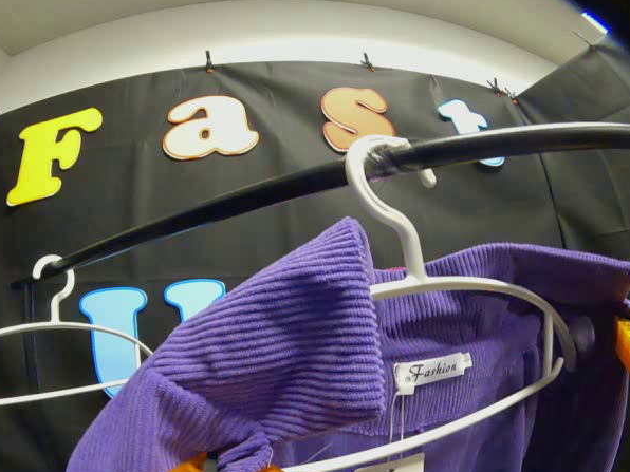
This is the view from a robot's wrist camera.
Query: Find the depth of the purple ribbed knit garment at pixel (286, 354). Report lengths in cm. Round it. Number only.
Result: 11
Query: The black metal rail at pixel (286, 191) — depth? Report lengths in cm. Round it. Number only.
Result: 20
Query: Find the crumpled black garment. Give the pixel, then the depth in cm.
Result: Not visible.
